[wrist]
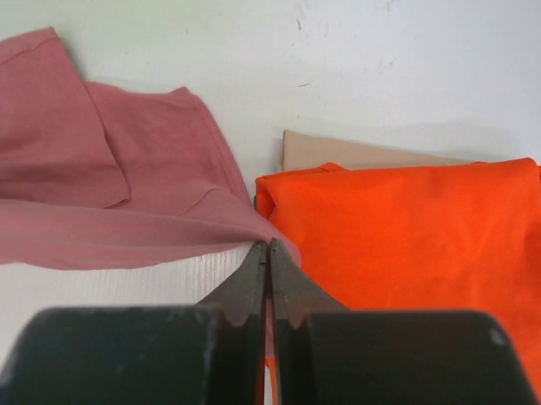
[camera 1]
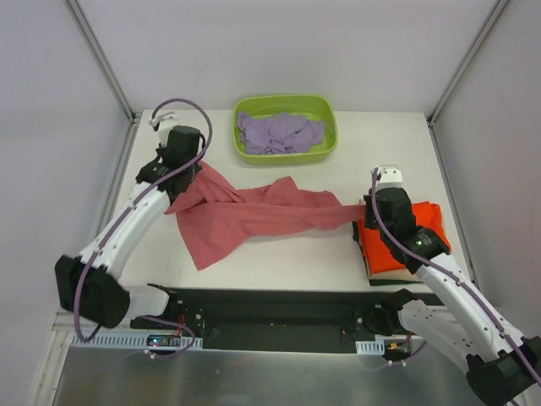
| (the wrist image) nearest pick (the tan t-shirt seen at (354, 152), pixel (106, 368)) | pixel (106, 368) |
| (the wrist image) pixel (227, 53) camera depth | 33.2 cm |
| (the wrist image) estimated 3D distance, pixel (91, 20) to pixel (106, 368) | 39.8 cm |
